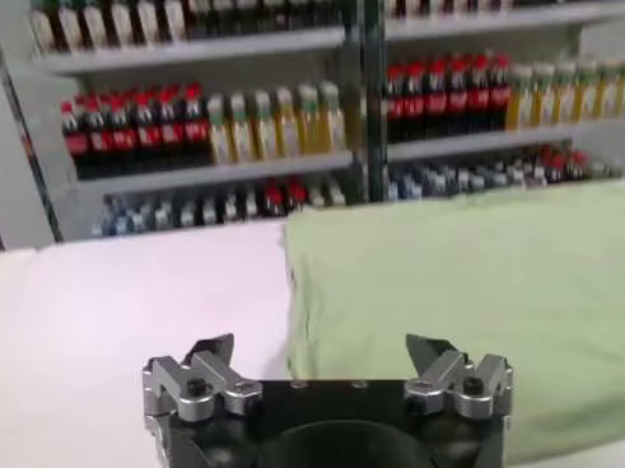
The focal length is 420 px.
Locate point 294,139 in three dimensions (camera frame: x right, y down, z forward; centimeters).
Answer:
(-5.3, -27.4, 120.9)

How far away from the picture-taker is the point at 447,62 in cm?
123.1

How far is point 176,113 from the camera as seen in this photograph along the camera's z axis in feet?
3.628

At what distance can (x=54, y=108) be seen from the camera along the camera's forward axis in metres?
1.165

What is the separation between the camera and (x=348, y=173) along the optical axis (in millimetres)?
1316

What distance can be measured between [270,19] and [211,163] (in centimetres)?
43.0

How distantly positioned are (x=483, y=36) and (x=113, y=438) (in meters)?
1.410

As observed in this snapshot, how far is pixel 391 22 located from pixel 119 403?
1.135 m

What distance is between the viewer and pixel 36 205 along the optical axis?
6.060 ft

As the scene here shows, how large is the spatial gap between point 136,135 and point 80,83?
9.59 inches

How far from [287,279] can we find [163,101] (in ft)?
2.773

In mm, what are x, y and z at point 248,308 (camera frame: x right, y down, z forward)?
(-61, 71, 395)

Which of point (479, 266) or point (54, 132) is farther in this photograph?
point (54, 132)

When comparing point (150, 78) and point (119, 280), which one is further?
point (150, 78)

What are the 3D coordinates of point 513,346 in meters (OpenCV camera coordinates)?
(0.152, 0.085, 0.321)

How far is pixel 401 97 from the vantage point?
3.858ft

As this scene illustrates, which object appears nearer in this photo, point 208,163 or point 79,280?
point 79,280

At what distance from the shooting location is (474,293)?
1.260ft

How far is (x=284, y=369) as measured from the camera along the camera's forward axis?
327 millimetres

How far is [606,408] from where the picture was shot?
0.269 meters

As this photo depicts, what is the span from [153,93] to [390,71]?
667 mm
